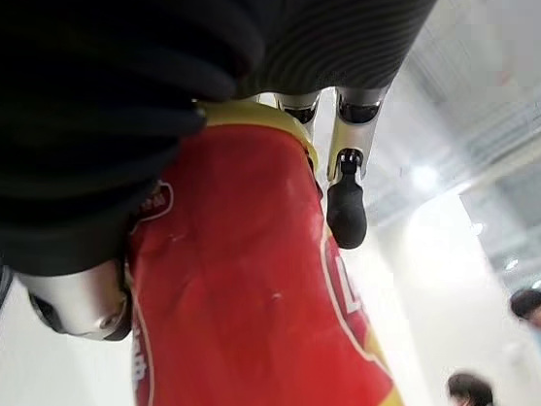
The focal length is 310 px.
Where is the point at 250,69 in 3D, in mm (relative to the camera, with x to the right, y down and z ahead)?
(-4, -29, 69)

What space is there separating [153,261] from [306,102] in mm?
84

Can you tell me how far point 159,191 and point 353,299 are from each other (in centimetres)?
6.1

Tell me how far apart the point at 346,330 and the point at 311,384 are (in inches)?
0.63

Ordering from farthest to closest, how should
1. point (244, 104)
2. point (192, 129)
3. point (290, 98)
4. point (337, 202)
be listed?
point (337, 202) → point (290, 98) → point (244, 104) → point (192, 129)

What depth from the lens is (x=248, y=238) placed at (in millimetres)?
82

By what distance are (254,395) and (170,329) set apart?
1.01 inches

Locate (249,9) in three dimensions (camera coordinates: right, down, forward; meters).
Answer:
(-0.004, -0.034, 0.057)

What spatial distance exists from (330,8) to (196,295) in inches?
2.89

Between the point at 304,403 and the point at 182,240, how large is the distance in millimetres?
50

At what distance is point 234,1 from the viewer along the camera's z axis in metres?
0.054

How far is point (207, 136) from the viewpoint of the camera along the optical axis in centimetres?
9.0

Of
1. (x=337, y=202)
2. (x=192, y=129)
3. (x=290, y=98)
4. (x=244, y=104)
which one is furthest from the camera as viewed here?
(x=337, y=202)

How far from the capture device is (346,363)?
0.073 meters

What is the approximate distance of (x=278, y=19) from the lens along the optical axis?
6.5 centimetres

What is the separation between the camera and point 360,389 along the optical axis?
0.071 meters

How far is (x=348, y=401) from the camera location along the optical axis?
6.8cm

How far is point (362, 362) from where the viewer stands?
0.245 ft

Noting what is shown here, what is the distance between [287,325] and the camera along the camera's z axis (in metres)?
0.074

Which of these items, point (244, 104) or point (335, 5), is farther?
point (244, 104)

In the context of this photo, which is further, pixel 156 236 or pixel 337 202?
pixel 337 202

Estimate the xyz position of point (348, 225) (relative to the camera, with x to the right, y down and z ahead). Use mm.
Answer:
(36, 11, 141)

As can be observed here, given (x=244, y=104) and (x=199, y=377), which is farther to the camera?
(x=244, y=104)
